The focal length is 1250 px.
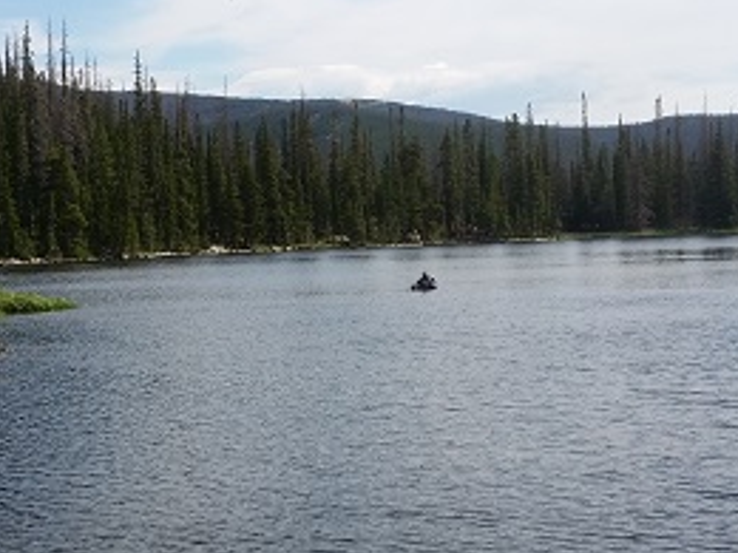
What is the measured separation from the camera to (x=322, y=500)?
29.4 m

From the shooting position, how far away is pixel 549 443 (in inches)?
1409

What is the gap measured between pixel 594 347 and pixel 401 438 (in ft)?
80.6

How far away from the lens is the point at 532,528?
26183mm

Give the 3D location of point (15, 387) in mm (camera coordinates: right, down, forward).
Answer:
(-14333, 4498, 50032)

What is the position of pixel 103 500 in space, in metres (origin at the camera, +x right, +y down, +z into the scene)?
(-6.36, 5.38, 29.60)

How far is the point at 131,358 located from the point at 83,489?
93.8ft

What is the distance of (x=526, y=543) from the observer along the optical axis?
25.1 metres

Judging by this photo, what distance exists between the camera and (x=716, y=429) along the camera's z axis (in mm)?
37247

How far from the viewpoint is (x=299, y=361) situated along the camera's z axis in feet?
187

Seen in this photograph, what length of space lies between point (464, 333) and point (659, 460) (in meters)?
36.1

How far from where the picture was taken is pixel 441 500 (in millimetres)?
29071

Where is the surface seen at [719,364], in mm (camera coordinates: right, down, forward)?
(14329, 3639, 52125)

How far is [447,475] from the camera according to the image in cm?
3197

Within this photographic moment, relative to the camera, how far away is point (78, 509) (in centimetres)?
2876

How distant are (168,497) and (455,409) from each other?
48.8 ft

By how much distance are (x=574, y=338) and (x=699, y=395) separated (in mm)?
20393

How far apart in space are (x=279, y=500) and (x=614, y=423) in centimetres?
1337
